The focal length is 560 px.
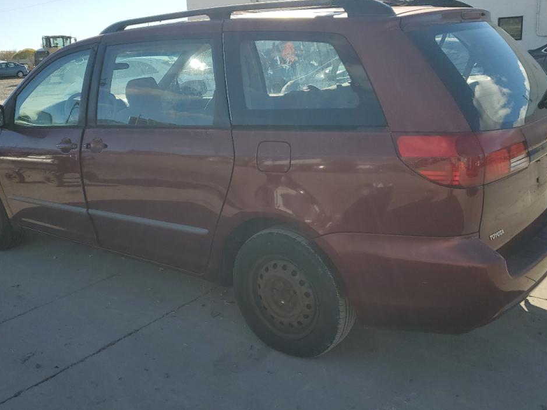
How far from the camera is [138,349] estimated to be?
3.28 meters

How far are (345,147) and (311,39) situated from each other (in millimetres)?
622

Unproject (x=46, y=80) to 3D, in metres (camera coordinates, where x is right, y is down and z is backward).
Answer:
(-1.74, -0.95, -4.19)

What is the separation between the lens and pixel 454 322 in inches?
105

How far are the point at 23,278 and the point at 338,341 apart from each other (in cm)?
270

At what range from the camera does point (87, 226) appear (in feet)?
13.0

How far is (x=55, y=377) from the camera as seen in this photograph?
3008 millimetres

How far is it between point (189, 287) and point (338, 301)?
5.13 ft

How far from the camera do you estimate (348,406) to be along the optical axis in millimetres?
2730

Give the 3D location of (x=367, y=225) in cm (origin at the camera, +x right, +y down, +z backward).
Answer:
(44, 10, -267)

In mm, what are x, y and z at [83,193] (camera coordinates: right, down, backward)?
(-1332, -84, -3867)

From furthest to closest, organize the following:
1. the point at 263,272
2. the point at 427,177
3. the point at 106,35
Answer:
the point at 106,35 > the point at 263,272 > the point at 427,177

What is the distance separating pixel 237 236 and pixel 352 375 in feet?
3.16

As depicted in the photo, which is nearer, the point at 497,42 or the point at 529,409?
the point at 529,409

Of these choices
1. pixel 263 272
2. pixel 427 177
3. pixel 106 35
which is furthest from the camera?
pixel 106 35

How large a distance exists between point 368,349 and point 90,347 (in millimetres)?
1622

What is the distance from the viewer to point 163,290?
4048 mm

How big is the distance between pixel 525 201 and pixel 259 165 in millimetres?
1329

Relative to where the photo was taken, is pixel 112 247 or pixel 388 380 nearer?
pixel 388 380

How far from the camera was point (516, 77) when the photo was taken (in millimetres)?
3020

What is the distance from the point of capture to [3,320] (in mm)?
3664

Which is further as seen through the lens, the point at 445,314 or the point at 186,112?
the point at 186,112

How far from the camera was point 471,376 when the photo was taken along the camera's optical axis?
296 cm
